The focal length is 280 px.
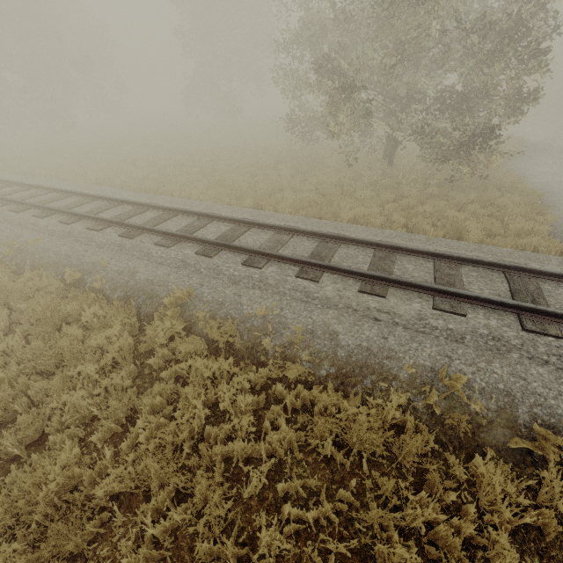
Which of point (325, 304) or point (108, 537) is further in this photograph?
point (325, 304)

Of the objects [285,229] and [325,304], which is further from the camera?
[285,229]

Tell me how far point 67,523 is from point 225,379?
236 cm

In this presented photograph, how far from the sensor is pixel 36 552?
9.48ft

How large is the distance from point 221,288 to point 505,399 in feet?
17.3

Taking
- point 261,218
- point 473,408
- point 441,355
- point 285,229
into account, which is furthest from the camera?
point 261,218

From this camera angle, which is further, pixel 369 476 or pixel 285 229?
pixel 285 229

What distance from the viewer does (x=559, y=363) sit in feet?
14.3

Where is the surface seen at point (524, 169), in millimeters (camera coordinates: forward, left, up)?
(16656, -14392, 6636)

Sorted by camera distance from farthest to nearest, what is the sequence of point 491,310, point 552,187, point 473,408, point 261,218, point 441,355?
point 552,187 > point 261,218 > point 491,310 > point 441,355 > point 473,408

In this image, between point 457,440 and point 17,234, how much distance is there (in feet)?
40.8

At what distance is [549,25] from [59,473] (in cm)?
1679

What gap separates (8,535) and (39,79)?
3300 cm

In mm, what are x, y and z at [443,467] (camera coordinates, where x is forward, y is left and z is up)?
(3707, -2137, -2450)

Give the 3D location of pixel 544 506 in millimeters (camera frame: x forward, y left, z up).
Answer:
(3279, -3059, -2618)

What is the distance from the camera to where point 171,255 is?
7277 millimetres

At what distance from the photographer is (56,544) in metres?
2.97

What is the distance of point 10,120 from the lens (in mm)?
26828

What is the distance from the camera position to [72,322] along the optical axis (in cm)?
593

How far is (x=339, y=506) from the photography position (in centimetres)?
332

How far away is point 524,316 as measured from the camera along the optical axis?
16.5 feet

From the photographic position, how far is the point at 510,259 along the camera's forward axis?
680 cm
